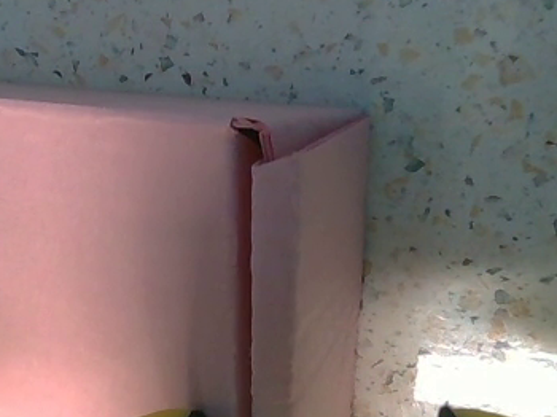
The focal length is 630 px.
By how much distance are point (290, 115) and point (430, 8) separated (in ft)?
0.098

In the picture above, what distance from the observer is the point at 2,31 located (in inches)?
5.62

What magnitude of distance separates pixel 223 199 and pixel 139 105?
2.0cm

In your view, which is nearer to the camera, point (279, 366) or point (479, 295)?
point (279, 366)

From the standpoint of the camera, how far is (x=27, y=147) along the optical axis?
9.3cm

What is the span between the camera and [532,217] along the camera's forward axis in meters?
0.102

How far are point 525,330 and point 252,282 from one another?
0.182 feet

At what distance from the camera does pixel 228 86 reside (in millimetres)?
121

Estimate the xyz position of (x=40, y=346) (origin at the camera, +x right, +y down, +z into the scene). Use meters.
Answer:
(-0.039, 0.023, 0.104)

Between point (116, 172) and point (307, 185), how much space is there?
0.090ft

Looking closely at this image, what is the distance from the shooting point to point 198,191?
82 mm

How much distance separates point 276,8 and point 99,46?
42mm

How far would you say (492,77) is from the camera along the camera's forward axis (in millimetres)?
99

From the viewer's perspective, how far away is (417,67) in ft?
0.341

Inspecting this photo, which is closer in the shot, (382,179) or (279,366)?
(279,366)

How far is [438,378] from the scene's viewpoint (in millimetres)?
117

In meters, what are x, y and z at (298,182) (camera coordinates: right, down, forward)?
(0.002, -0.003, 0.075)

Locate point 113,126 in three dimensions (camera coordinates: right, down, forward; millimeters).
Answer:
(-22, -11, 85)

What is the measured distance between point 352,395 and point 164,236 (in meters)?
0.059

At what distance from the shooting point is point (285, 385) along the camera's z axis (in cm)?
8.4

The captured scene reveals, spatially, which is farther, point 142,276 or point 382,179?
point 382,179
